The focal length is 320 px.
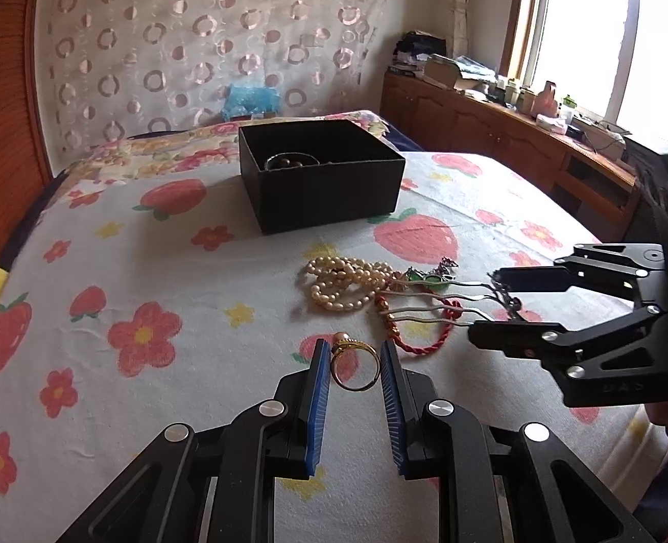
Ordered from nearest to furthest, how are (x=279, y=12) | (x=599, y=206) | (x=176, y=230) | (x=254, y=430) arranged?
(x=254, y=430) < (x=176, y=230) < (x=599, y=206) < (x=279, y=12)

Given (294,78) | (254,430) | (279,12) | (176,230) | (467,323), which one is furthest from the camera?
(294,78)

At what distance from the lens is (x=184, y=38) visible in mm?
1352

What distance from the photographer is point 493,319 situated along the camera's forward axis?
202 mm

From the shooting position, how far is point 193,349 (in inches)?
6.62

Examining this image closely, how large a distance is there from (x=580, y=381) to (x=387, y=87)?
94.67 inches

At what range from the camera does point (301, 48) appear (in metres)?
1.684

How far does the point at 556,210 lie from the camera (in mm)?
356

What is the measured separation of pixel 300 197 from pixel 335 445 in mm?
178

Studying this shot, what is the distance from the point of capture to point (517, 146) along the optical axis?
1212mm

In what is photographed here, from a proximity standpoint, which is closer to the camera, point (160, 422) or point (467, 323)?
point (160, 422)

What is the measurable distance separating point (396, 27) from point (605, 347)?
2.458m

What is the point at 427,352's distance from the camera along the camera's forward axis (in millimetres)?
177

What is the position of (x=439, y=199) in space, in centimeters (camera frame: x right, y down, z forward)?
(11.5, -7.8, 32.4)

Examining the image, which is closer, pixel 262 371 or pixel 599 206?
pixel 262 371

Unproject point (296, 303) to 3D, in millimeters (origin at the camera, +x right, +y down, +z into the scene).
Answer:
(-24, 20, 202)

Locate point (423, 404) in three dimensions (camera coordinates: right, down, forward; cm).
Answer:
(2.4, 3.7, 7.9)

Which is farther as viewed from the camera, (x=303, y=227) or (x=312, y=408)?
(x=303, y=227)

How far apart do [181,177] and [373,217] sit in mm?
228

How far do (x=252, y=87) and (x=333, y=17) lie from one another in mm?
719

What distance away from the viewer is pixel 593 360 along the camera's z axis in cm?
9.4

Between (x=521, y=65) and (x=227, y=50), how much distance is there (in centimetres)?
187.9

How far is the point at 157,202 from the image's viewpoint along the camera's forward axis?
0.285 metres
